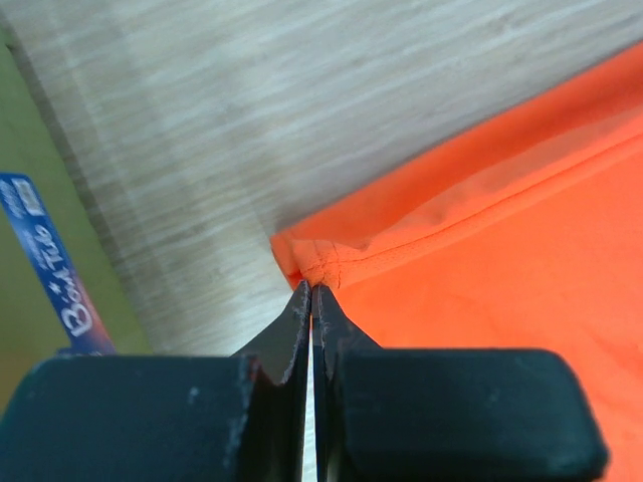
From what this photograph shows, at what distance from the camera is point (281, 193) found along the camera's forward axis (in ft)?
0.905

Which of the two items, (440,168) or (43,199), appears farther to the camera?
(440,168)

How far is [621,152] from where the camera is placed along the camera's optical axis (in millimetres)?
276

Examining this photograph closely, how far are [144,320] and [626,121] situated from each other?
1.203 ft

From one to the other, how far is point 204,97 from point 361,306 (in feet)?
0.593

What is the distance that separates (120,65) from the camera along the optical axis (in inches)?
10.40

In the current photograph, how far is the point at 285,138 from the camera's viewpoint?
0.272 meters

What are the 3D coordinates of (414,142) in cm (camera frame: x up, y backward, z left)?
(7.1, -27.5, -6.4)

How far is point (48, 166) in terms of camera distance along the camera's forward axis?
0.746ft

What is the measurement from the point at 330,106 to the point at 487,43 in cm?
11.8

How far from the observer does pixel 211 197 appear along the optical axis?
0.275 metres

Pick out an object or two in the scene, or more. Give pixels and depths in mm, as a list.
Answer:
- olive-green bin [15,151]: 203 mm

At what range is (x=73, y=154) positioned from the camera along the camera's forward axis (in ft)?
0.881

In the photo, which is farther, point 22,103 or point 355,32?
point 355,32

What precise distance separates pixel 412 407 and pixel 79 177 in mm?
302

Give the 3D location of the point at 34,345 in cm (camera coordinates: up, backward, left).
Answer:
(-4.2, -16.0, 11.8)

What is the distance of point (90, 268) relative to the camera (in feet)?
0.744

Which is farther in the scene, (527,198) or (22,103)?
(527,198)
